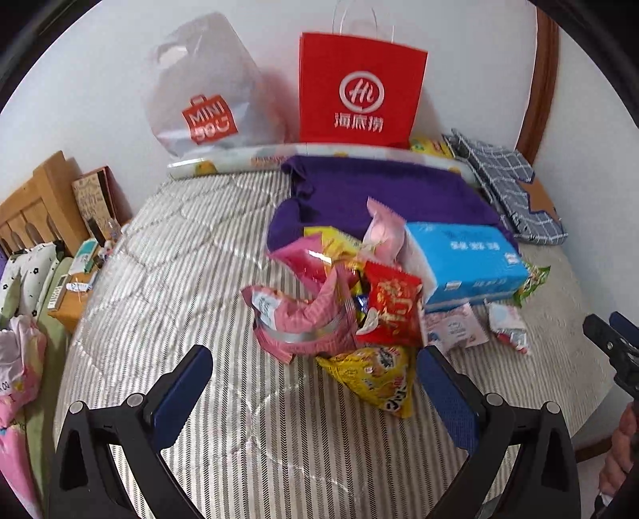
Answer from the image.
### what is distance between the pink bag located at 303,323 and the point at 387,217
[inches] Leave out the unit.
5

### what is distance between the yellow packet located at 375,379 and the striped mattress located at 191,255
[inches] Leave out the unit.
10

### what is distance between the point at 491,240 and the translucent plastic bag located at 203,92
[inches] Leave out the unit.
19

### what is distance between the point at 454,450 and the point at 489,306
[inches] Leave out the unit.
6

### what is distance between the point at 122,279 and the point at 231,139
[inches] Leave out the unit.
12

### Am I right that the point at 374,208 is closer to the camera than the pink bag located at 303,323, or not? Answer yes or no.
no

